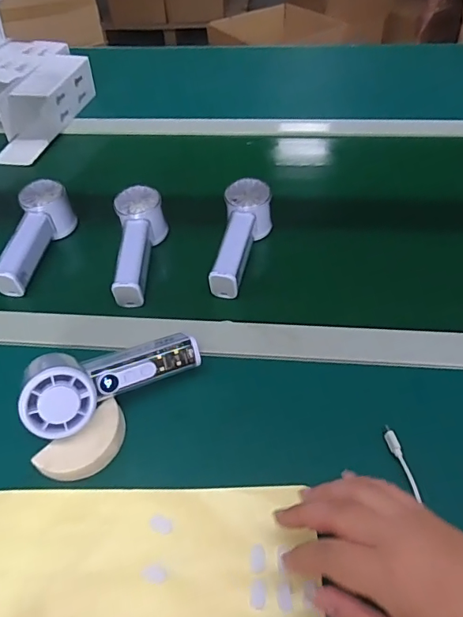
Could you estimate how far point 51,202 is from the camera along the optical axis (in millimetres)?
569

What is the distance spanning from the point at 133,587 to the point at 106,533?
0.135 feet

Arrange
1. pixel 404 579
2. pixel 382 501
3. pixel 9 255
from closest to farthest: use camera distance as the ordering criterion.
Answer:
1. pixel 404 579
2. pixel 382 501
3. pixel 9 255

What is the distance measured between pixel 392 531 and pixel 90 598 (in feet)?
0.690

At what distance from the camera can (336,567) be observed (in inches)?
10.71

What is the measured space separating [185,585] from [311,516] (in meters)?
0.114

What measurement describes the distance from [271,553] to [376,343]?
8.82 inches

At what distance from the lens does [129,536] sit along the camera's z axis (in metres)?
0.352

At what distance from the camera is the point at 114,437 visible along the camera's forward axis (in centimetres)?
39.6

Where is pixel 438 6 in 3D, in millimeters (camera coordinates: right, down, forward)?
(982, -1432, 2118)

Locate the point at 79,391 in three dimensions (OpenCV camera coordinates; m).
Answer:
(-0.123, 0.065, 0.379)

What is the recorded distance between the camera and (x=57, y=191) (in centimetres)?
57.7

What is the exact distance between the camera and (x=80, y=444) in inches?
15.30

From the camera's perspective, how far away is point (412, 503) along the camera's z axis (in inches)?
11.42

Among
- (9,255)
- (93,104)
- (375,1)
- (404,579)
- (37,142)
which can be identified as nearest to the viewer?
(404,579)

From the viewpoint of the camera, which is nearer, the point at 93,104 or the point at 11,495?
the point at 11,495

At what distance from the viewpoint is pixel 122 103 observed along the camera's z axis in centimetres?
87.7

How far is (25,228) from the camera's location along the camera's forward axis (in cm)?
53.8

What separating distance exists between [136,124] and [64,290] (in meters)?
0.367

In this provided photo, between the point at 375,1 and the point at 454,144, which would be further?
the point at 375,1

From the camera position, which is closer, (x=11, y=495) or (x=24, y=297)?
(x=11, y=495)

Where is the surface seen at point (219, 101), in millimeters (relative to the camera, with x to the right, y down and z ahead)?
(-26, -440, 960)

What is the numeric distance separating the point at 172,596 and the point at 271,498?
0.306ft
